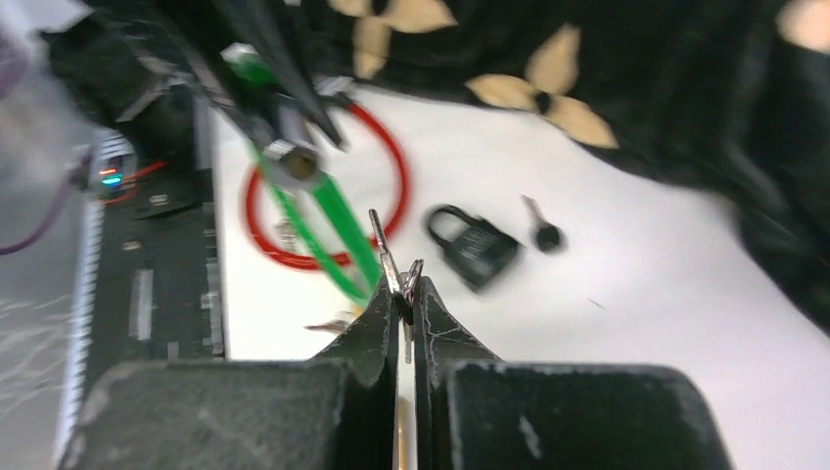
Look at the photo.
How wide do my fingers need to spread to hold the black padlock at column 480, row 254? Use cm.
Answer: Somewhere near 5.1cm.
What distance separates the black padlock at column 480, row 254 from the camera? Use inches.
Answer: It's roughly 14.0in from the lens.
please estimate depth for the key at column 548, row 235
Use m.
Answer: 0.382m from the camera.
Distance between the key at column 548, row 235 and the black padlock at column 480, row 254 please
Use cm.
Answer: ~7.4cm
